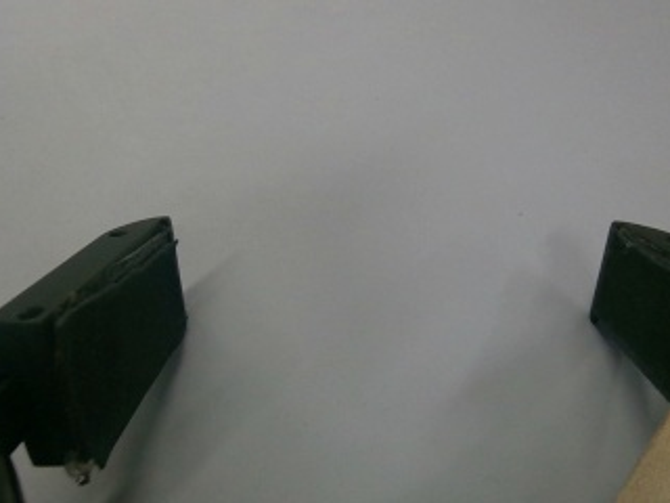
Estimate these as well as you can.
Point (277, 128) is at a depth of 13 centimetres.
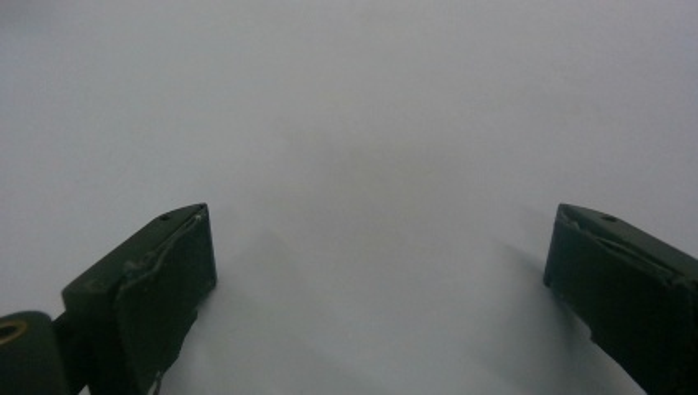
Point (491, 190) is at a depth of 12 centimetres.
